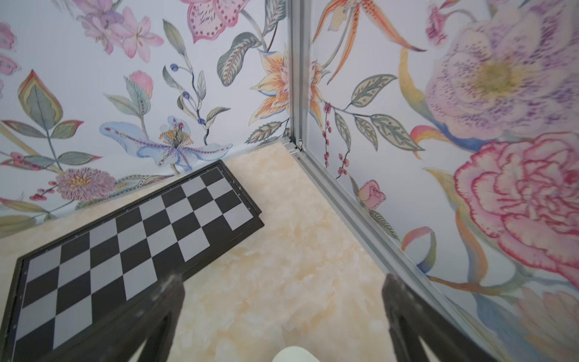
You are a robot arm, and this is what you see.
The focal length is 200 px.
Would you say point 406,240 sits under 6 inches away from the camera? (yes/no)
no
As seen in the photo, which lies farther from the camera: point 201,162 or point 251,283? Reply in plain English.
For point 201,162 versus point 251,283, the deeper object is point 201,162.
Determine the distance from point 233,331 to point 58,267. Round it. Reply in plain English.
Straight-line distance, point 233,331 to point 58,267: 10 inches.
Depth check: which is nearer the camera, point 58,267 or point 520,102? Reply in plain English.
Of point 58,267 and point 520,102, nearest the camera position is point 520,102.
what depth is point 314,241 at
Round it. Reply in plain English.
Along the camera's viewing axis, point 314,241 is 13 inches out.
Tell me if point 233,331 is beyond 4 inches from the camera. (yes/no)
yes
